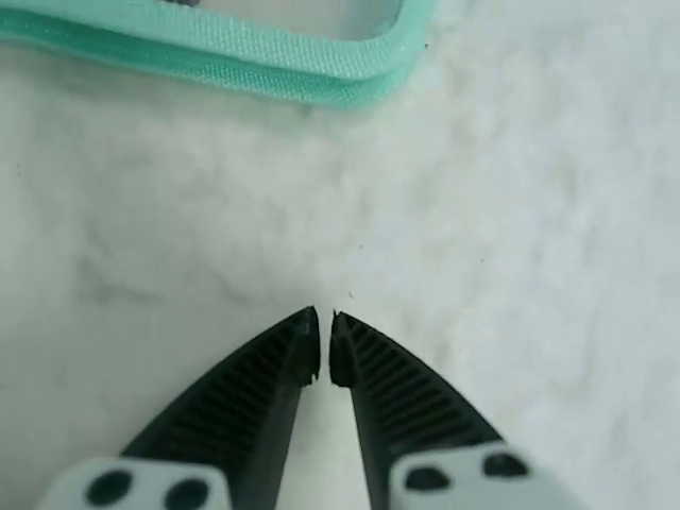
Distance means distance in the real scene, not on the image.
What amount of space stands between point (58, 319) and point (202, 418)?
81 millimetres

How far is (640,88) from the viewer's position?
182mm

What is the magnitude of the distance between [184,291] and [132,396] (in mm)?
34

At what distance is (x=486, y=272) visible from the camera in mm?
167

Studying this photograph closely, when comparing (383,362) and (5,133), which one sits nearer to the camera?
(383,362)

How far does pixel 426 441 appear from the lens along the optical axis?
86 millimetres

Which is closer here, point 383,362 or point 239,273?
point 383,362

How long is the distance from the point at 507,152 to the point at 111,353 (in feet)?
0.485

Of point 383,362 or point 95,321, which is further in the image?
point 95,321

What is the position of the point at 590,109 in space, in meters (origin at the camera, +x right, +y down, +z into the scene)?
(0.089, -0.054, 0.178)

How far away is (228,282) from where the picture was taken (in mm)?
150

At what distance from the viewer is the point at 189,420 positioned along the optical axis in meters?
0.091

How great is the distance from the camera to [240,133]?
0.157m

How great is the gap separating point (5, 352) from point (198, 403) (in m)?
0.086

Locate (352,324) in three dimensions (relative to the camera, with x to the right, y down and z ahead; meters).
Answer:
(0.000, 0.018, 0.123)

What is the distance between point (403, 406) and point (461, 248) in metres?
0.083

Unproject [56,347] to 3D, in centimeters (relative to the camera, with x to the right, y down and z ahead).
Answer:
(-8.8, 2.8, 14.4)

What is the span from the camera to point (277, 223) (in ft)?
0.507

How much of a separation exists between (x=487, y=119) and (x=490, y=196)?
28mm

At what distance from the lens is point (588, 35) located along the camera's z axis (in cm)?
18.1

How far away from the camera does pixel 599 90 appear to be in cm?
17.9
